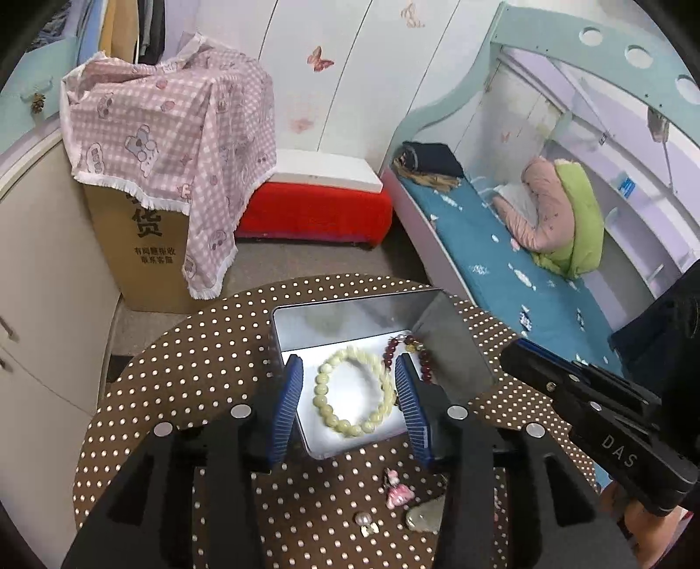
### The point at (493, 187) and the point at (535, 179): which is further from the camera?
point at (493, 187)

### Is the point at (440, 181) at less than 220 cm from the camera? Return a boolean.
True

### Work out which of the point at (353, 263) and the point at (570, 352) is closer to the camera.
point at (570, 352)

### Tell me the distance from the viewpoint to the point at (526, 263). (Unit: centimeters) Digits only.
111.2

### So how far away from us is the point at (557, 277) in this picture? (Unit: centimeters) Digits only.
116.6

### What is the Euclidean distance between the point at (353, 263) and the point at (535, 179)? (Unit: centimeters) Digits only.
113.7

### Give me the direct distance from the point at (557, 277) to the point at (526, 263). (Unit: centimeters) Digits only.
28.9

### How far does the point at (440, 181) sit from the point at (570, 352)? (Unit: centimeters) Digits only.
101.3

